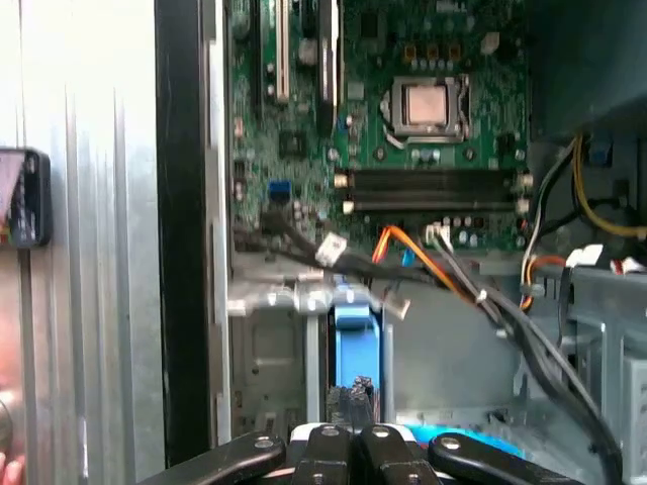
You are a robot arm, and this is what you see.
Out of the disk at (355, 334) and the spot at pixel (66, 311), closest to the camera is the disk at (355, 334).
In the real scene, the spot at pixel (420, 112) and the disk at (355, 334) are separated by 21 centimetres, point to point.
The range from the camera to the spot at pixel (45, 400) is 33 centimetres.
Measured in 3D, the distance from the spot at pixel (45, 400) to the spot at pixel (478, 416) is 37 centimetres.
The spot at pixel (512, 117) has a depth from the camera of 33 centimetres.
